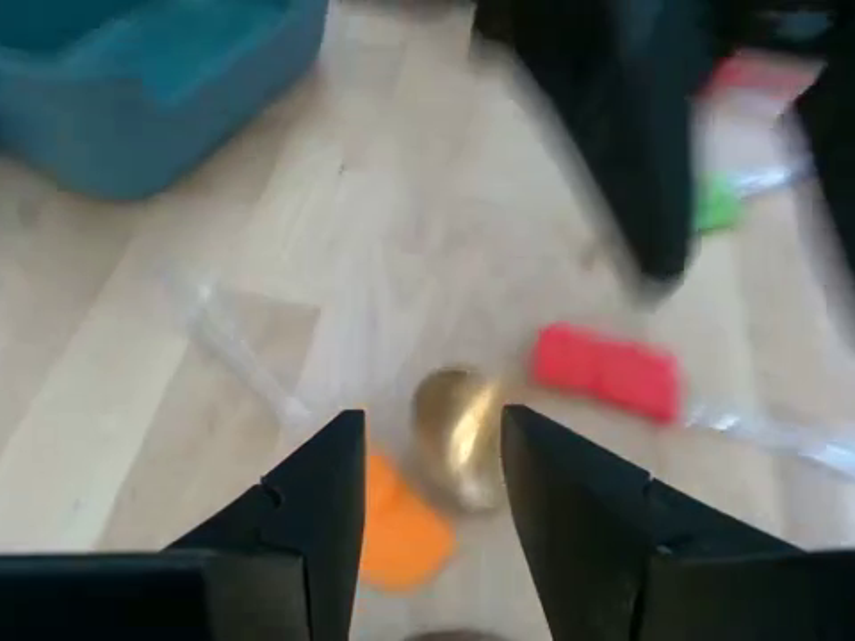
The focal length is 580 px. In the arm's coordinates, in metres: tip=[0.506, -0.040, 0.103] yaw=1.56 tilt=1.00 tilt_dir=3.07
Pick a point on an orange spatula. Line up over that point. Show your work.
Orange spatula: at (398, 524)
Spot straight below the gripper: (376, 572)
Offset right in the image ≈ 0.008 m
Offset up in the image ≈ 0.016 m
Image right, in the arm's axes = (cos(yaw), sin(yaw)) = (cos(1.56), sin(1.56)) = (0.011, 1.000)
Image up, in the arm's axes = (-sin(yaw), cos(yaw)) = (-1.000, 0.011)
Move = offset right * image right + offset up * image up = 0.008 * (0.011, 1.000) + 0.016 * (-1.000, 0.011) = (-0.016, 0.008) m
Target = tip + move = (0.506, -0.040) + (-0.016, 0.008) = (0.490, -0.032) m
Length of the move = sqrt((-0.016)^2 + 0.008^2) = 0.018 m
Lined up before the move (within 0.02 m)? 0.018 < 0.02, so yes
